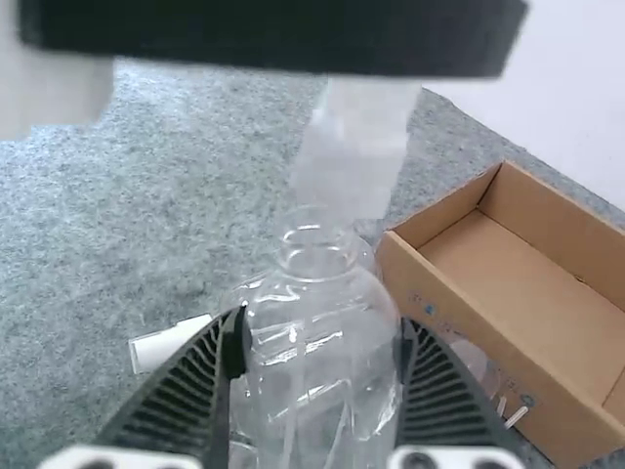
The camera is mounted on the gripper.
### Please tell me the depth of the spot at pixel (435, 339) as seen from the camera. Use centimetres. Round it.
approx. 12 cm

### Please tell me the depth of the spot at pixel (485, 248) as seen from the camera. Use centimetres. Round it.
approx. 34 cm

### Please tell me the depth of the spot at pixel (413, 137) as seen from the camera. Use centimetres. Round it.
approx. 44 cm

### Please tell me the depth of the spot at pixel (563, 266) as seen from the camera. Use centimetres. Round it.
approx. 34 cm

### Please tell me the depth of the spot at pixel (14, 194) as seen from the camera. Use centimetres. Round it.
approx. 29 cm

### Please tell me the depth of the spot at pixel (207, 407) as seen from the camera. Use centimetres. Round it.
approx. 9 cm

